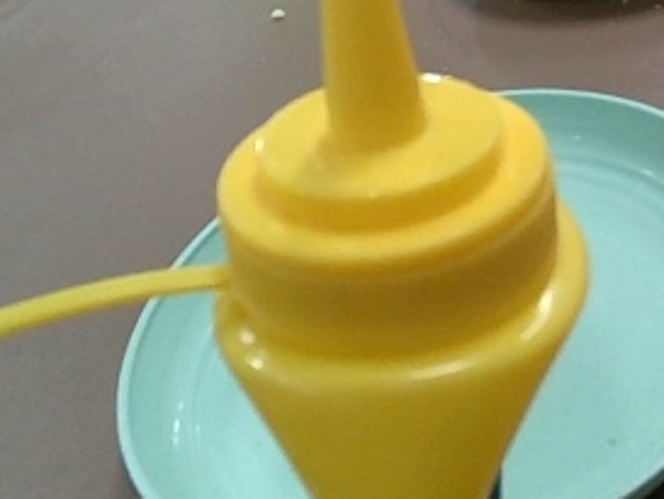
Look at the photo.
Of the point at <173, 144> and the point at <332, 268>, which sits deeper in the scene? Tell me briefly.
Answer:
The point at <173, 144>, it's more distant.
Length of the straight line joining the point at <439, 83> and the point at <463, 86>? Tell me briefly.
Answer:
Around 3 millimetres, point to point.
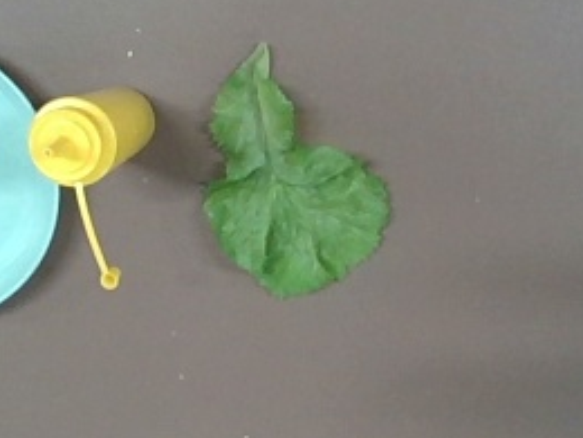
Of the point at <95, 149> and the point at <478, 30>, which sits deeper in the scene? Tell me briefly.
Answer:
The point at <478, 30>, it's more distant.
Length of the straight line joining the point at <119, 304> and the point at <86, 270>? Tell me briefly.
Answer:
Around 34 millimetres, point to point.
